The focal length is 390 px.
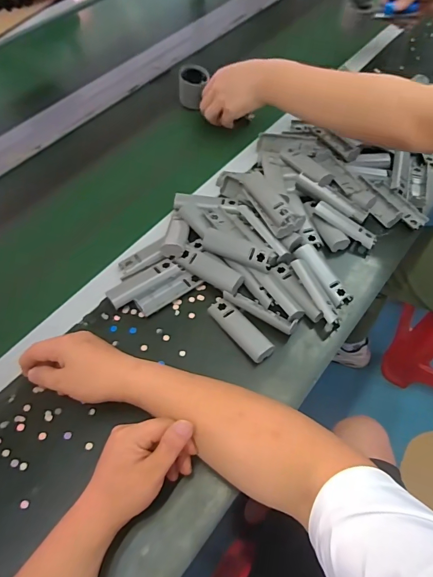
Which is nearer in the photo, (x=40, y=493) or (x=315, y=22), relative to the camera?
(x=40, y=493)

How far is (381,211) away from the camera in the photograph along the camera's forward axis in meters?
0.638

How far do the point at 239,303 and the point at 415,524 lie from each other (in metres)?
0.331

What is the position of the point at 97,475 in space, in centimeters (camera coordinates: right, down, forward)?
(-11.4, 18.2, 37.1)

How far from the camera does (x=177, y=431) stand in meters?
0.374

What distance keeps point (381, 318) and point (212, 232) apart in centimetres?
103.3

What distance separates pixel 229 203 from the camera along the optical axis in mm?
641

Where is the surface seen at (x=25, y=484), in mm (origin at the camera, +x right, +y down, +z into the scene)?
(-208, 215, 424)

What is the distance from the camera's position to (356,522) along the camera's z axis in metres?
0.286

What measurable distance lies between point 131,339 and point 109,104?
0.583 m

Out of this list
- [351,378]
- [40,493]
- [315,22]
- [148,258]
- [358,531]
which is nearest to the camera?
[358,531]

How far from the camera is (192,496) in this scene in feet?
1.334

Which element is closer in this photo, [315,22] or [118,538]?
[118,538]

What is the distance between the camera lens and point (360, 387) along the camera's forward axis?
4.022 ft

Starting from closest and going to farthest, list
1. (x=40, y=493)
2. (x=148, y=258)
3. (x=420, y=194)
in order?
(x=40, y=493)
(x=148, y=258)
(x=420, y=194)

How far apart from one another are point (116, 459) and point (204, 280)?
27.4cm

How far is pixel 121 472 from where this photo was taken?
351 mm

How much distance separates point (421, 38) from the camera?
1030 mm

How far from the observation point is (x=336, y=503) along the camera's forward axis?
1.012 ft

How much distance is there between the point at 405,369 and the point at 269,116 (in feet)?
2.940

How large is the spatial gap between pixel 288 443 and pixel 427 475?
0.539m

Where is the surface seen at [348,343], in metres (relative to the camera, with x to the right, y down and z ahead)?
(0.438, 0.184, 1.252)

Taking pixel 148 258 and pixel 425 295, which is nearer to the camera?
pixel 148 258
